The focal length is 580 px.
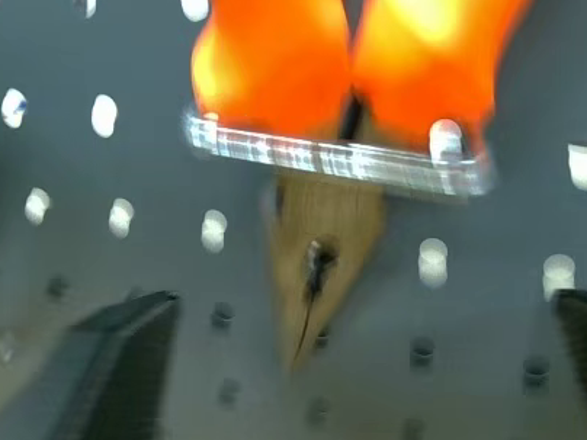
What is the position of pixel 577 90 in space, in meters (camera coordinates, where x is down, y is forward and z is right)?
(-0.021, 0.094, 0.047)

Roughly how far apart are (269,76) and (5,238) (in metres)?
0.079

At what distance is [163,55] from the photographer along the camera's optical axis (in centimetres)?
11.0

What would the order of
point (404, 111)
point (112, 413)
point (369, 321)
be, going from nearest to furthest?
point (112, 413) → point (404, 111) → point (369, 321)

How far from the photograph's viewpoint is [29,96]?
12.0 centimetres

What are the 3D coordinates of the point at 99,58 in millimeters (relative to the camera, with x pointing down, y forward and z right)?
(-31, 114, -37)

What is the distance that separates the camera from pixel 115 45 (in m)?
0.112

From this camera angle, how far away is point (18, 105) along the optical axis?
122 mm

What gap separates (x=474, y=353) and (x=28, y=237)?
0.325 feet

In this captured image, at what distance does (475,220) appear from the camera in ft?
0.338

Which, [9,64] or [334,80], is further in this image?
[9,64]

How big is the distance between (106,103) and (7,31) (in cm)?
2.5

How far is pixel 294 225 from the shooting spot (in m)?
0.109

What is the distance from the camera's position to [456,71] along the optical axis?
0.086 meters

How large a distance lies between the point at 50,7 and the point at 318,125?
0.059 m

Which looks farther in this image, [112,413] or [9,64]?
[9,64]

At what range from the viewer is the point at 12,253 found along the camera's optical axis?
132 millimetres

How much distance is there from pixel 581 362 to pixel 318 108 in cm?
6.0

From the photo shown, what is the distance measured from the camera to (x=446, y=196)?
10.3 cm

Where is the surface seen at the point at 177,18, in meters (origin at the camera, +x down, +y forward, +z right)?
(-0.037, 0.107, -0.021)

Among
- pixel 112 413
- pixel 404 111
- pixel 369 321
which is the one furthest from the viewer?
pixel 369 321

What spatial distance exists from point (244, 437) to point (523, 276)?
7.2 centimetres

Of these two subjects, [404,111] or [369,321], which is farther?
[369,321]
